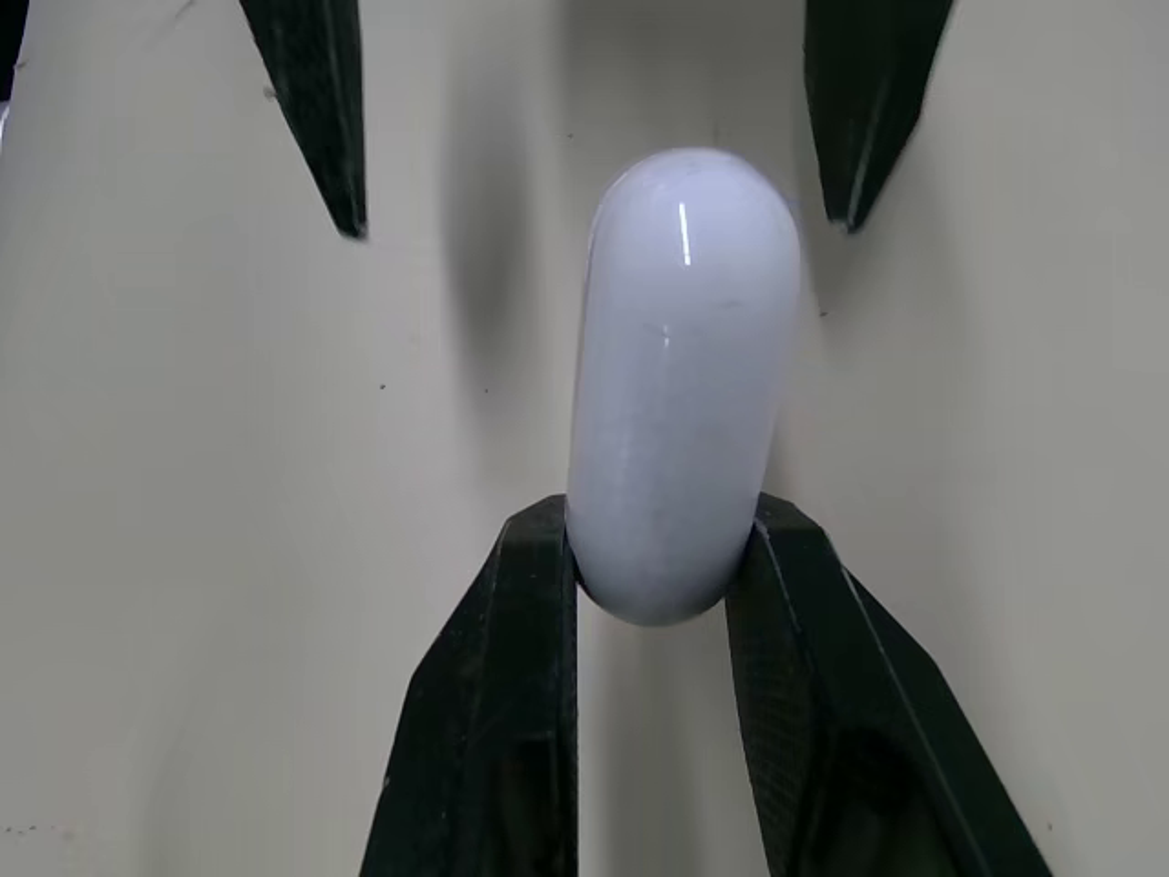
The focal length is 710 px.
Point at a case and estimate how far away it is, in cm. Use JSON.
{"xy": [680, 366], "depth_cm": 6.8}
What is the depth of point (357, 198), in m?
0.096
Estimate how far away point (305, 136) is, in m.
0.093
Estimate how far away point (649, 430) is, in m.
0.070
